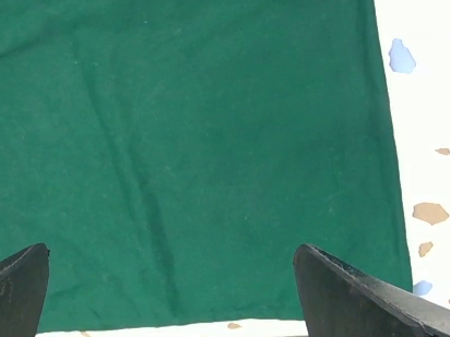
Is the cloth near <160, 107> left or right of the gripper, and by how much, in cm? Roughly is fine. left by 1
Need depth of the cloth near <160, 107> from the camera. (Unit: cm) Roughly is fine. Leave out the unit. 29
